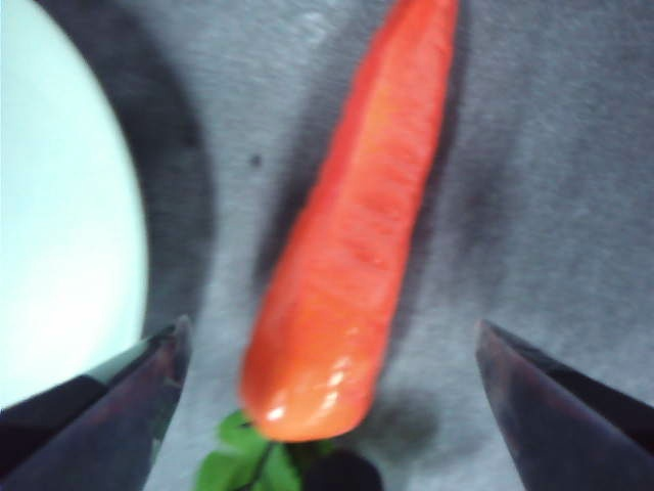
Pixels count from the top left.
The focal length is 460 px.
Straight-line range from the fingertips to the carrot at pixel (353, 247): 1in.
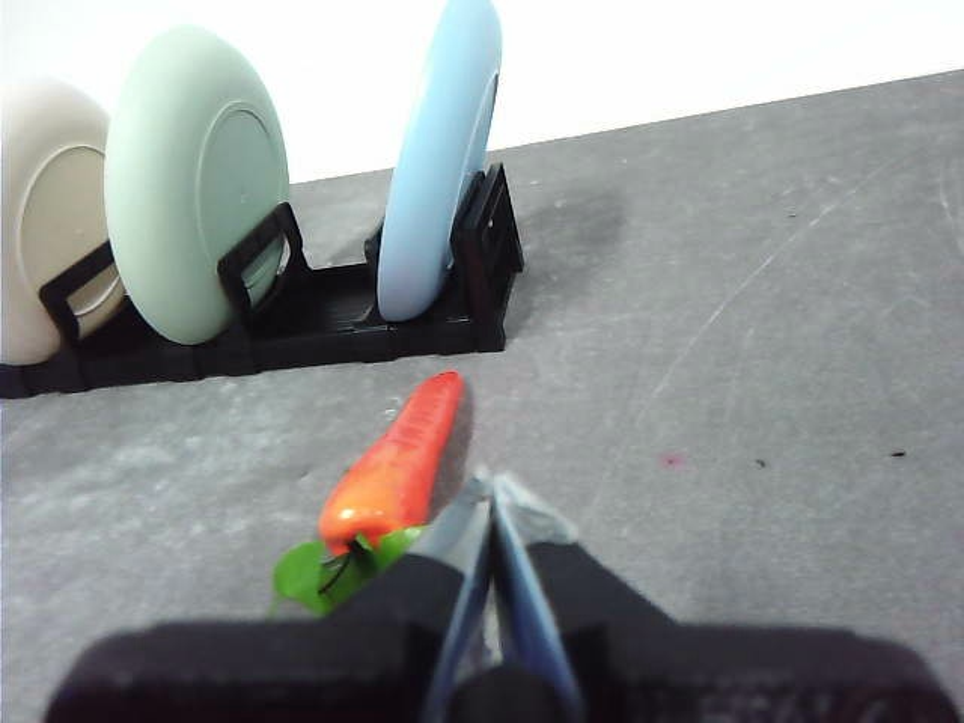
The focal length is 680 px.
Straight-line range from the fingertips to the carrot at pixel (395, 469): 6in.
